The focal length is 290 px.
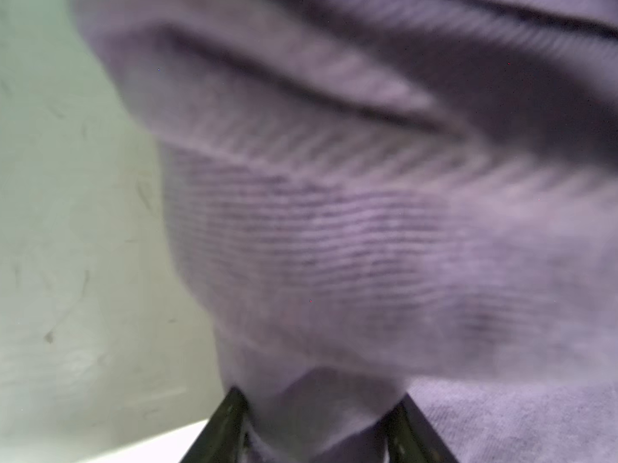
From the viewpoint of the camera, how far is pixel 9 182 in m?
0.063

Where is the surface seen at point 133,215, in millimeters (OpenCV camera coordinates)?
(-44, -4, 73)

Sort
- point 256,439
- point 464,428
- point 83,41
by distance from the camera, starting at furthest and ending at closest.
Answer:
point 464,428
point 256,439
point 83,41

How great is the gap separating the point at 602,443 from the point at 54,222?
222mm

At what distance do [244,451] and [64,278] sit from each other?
2.67 inches

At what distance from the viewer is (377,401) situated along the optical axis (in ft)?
0.268

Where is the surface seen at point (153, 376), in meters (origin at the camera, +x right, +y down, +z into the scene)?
(-0.046, 0.040, 0.085)

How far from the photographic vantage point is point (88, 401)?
3.16 inches

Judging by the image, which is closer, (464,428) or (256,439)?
(256,439)

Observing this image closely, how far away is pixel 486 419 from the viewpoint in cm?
10.9

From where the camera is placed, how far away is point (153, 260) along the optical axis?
3.06 inches

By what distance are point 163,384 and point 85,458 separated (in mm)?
28

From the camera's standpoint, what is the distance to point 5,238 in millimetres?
65

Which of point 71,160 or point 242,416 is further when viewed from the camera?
point 242,416

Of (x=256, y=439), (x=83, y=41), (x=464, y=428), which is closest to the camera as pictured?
(x=83, y=41)

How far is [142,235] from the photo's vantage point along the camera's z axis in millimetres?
75

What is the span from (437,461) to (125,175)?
0.095 metres

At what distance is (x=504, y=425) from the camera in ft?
0.363

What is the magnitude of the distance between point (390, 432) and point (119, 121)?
10.6cm

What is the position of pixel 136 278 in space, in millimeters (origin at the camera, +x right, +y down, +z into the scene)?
(-46, 12, 77)

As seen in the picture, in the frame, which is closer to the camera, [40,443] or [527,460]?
[40,443]

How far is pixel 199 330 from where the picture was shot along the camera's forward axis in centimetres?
8.7
